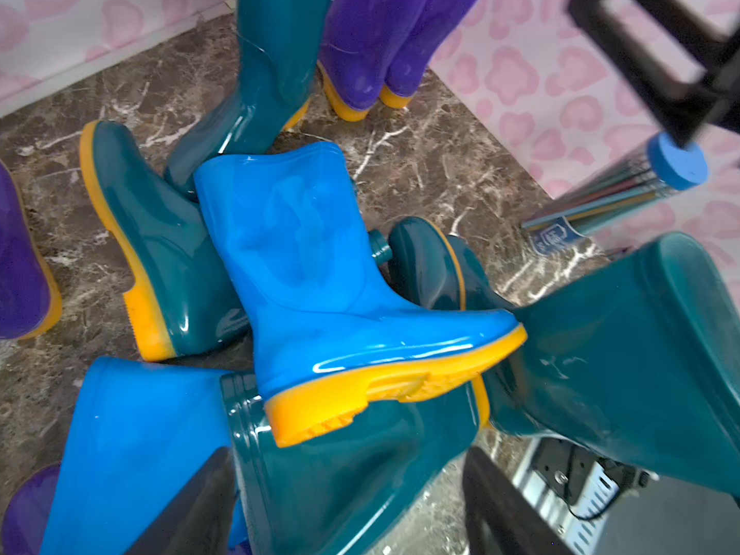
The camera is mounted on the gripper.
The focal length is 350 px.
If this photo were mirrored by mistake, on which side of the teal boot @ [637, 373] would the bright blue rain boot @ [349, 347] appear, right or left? right
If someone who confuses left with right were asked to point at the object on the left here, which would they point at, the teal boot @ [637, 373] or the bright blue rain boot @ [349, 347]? the teal boot
